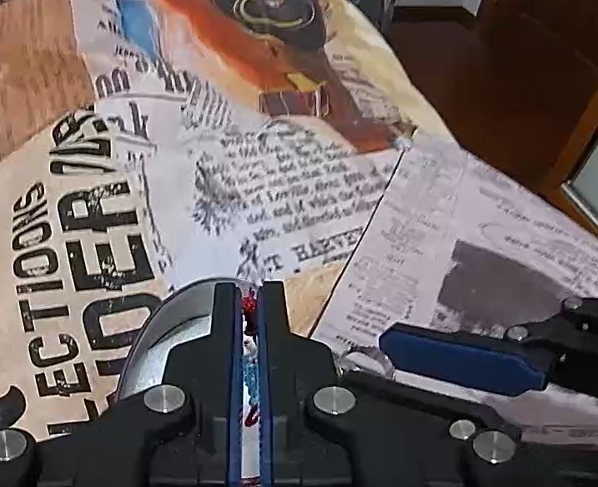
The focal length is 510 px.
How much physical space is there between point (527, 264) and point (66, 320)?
25.8 cm

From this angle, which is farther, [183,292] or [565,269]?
[565,269]

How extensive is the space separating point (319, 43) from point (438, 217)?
0.38m

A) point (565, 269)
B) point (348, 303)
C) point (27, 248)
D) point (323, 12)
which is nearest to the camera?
point (27, 248)

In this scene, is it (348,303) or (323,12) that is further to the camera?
(323,12)

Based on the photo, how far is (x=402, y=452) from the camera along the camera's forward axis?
0.07 meters

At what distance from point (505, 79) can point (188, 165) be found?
1.91 m

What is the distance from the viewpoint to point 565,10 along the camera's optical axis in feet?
5.29

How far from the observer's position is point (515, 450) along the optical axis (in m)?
0.07

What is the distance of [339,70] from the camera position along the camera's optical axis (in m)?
0.60

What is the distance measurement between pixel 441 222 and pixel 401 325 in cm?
15.7

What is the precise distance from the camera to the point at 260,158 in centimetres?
31.8

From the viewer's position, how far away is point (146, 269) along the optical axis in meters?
0.25

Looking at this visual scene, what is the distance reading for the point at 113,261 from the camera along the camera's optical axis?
244 mm

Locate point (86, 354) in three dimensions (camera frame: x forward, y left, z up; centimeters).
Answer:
(21.1, 9.3, -5.2)

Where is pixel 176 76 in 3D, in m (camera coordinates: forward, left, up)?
(0.415, 0.105, 0.142)

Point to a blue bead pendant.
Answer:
(249,371)

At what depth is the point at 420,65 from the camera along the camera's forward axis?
1770mm

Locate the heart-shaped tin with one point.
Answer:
(160, 342)
